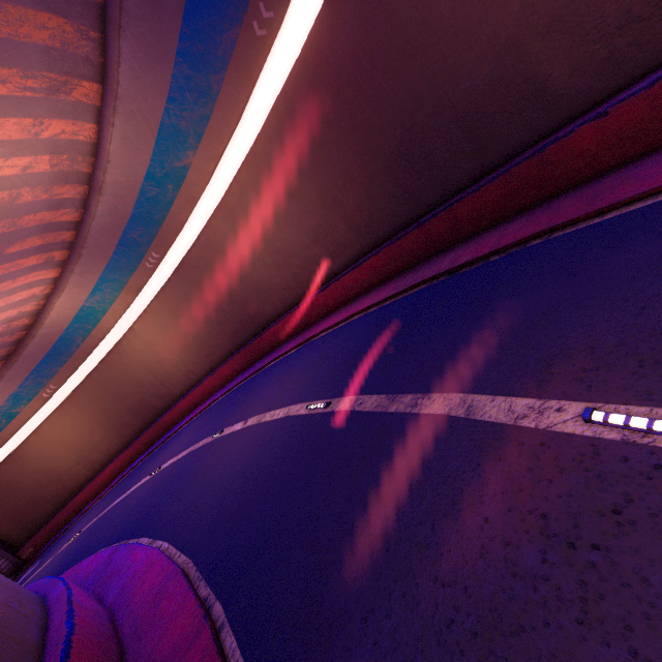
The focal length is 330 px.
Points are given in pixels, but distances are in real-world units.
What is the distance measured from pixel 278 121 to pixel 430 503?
1288 cm

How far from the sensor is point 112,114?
448 inches

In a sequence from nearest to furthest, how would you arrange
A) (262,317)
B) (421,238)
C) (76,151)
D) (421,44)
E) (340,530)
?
(340,530), (421,44), (421,238), (76,151), (262,317)

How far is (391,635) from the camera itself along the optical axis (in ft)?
11.8

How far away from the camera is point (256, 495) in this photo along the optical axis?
8234mm

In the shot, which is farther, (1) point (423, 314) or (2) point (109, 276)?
(2) point (109, 276)

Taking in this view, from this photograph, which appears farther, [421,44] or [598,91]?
[421,44]

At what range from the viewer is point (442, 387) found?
243 inches

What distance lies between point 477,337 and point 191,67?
12.3m

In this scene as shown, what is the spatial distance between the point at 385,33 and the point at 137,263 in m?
17.7

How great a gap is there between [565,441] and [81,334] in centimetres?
2878

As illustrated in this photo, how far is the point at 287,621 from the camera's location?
473cm

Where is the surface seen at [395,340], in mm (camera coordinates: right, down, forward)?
(1790, 272, 9164)

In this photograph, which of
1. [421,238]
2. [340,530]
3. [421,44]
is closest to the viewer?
[340,530]

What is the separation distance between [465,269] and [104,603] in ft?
46.6

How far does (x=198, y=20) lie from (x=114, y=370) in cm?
2434

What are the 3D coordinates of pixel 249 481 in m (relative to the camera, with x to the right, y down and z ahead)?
(-2.24, 4.15, 9.12)

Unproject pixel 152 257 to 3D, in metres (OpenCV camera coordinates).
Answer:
(-10.54, -4.37, 19.55)

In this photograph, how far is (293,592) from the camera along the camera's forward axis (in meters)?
5.05

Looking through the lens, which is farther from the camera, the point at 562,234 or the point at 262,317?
the point at 262,317

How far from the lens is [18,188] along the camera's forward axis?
1217cm

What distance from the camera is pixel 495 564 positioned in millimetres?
3391

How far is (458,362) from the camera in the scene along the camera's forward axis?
6.38m
